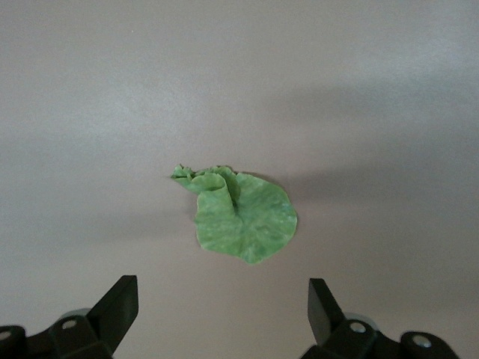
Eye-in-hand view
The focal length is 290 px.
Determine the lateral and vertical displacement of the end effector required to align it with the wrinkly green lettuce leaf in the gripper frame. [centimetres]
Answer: 1.4 cm right, 0.5 cm up
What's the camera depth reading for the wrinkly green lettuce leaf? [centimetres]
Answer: about 32.9 cm
